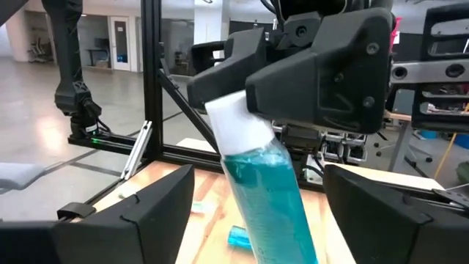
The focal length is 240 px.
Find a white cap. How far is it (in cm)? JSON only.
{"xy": [243, 132], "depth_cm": 8.3}
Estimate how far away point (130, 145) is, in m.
0.669
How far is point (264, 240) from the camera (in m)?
0.089
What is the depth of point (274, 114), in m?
0.088
